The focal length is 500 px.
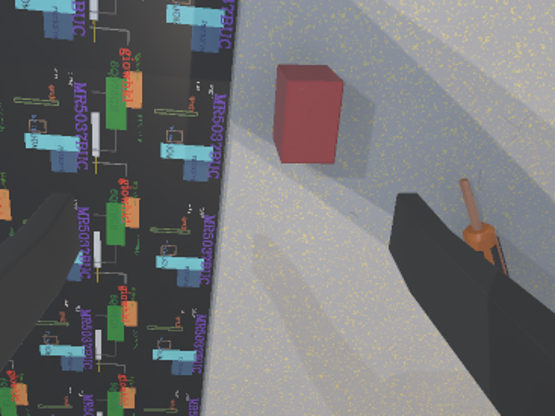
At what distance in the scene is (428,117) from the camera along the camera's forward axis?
0.28m

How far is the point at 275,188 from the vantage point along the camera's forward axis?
0.28 m

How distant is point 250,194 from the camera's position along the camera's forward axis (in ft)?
0.94

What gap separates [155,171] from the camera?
3.513 feet

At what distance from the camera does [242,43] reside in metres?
0.24

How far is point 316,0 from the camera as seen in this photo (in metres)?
0.24

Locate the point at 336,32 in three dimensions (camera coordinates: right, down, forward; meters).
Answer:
(0.029, -0.089, 0.248)

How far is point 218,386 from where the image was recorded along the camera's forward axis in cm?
35.1

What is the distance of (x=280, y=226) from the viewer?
29.7 centimetres

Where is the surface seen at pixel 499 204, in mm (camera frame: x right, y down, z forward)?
(131, -3, 308)
